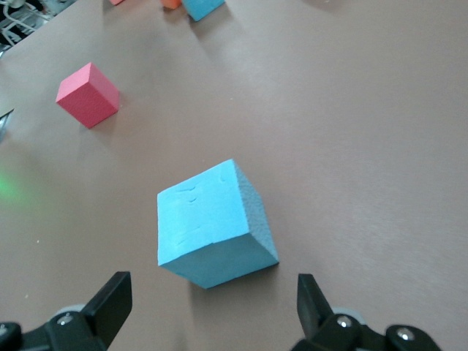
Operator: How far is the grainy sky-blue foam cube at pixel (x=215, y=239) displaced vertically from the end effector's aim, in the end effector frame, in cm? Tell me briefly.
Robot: 2.1 centimetres up in the tool frame.
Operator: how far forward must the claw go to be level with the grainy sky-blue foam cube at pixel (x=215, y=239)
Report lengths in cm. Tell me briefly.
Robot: Looks like 0.8 centimetres.
